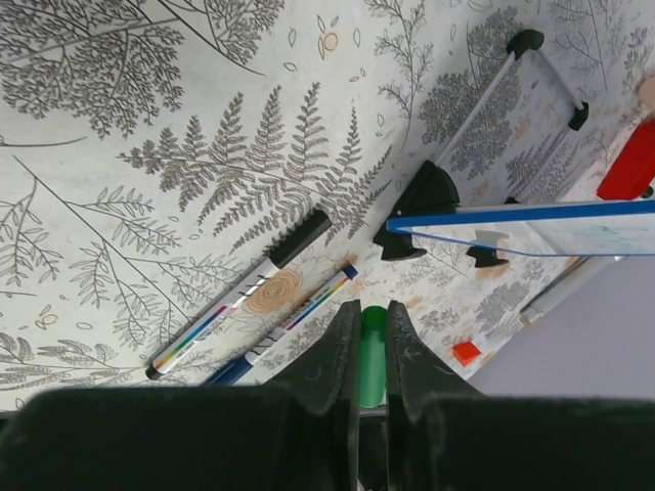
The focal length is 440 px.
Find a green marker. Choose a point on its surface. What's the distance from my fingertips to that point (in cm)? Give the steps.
Where the fingertips would meet: pixel (372, 305), depth: about 14.9 cm
Green marker: pixel (372, 386), depth: about 12.9 cm
Ahead = object depth - fingertip depth = 12.9 - 14.9 = -2.0 cm
Right of the fingertips: about 0.0 cm
Down from the fingertips: about 2.1 cm
Straight-line distance = sqrt(ahead^2 + right^2 + down^2) = sqrt((-2.0)^2 + 0.0^2 + 2.1^2) = 2.9 cm
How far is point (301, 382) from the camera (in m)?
0.076
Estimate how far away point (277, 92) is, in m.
0.194
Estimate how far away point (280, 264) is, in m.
0.259
